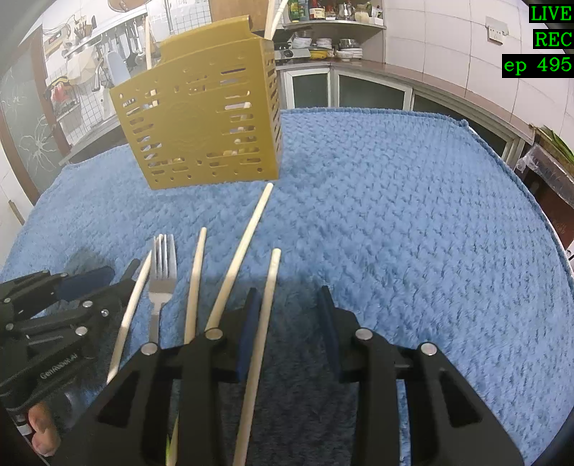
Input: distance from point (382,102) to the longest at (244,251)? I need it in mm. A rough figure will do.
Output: About 1096 mm
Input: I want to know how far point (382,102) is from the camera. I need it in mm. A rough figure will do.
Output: About 867 mm
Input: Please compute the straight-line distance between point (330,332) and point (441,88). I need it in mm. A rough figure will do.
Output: About 993 mm
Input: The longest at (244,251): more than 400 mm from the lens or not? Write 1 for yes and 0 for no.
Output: 0
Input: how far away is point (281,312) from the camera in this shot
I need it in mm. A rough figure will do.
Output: About 121 mm
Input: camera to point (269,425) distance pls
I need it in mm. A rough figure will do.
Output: About 79 mm
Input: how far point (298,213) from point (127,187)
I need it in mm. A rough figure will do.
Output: About 234 mm
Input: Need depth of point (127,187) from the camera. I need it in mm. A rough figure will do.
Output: About 232 mm
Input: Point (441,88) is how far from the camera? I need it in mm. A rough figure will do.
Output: About 568 mm
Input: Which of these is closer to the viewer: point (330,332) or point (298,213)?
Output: Point (330,332)
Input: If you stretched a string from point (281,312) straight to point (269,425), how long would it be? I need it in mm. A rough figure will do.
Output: About 66 mm
